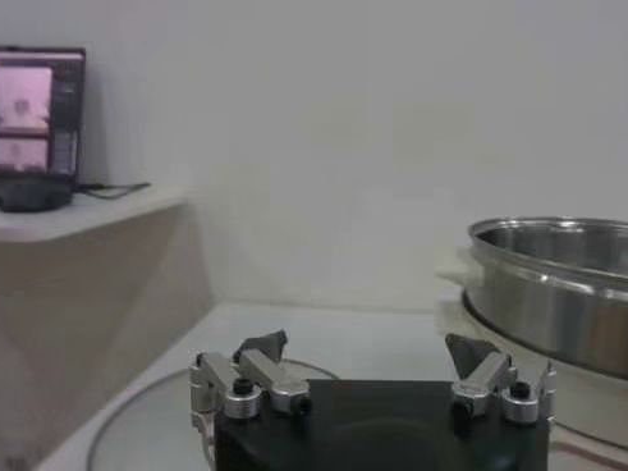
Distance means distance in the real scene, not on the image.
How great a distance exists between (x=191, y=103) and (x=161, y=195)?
18.0cm

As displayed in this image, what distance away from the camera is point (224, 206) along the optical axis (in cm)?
82.3

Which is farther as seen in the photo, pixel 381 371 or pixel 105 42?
pixel 105 42

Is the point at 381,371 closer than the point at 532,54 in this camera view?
Yes

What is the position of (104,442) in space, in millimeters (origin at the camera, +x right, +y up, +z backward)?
(-226, -223, -474)

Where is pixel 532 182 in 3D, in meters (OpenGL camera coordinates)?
(0.382, 0.093, -0.700)

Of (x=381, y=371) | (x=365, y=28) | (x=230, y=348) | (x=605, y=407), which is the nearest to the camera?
(x=605, y=407)

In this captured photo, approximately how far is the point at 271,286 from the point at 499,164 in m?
0.477

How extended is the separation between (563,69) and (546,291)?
53.6 cm

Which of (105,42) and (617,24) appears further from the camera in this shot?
(105,42)

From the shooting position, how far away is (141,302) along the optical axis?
2.913 feet

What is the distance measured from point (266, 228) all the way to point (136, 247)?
10.74 inches

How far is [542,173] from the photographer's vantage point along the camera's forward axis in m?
0.693

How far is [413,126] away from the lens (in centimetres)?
72.6

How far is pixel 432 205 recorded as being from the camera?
2.435 ft

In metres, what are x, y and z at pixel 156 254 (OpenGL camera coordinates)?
(-0.310, -0.037, -0.866)

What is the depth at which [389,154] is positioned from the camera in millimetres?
743

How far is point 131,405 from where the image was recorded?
0.535m

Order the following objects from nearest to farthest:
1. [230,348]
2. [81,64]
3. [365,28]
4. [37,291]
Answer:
[230,348] < [365,28] < [81,64] < [37,291]

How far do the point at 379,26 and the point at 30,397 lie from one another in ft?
3.461

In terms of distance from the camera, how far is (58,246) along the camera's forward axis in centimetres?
90.6

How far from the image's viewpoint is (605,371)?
0.257 meters

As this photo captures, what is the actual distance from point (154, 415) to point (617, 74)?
0.839m
